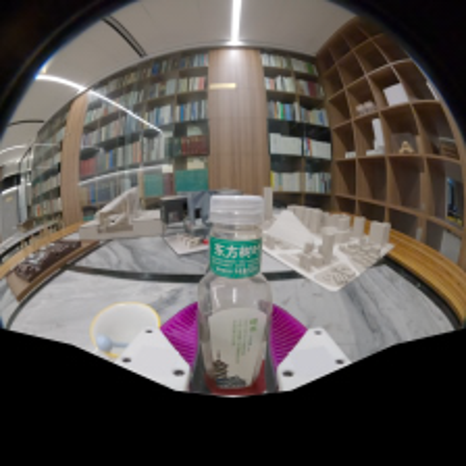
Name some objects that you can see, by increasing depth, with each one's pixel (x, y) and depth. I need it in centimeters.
- white bowl: [117, 323]; 17.3 cm
- white architectural model: [331, 250]; 50.5 cm
- white architectural model: [182, 244]; 69.9 cm
- white architectural model: [121, 217]; 80.3 cm
- wooden shelf: [371, 171]; 168.8 cm
- wooden shelf: [369, 209]; 182.3 cm
- wooden shelf: [338, 107]; 185.9 cm
- wooden shelf: [344, 144]; 205.0 cm
- wooden shelf: [346, 173]; 218.0 cm
- wooden shelf: [344, 204]; 231.4 cm

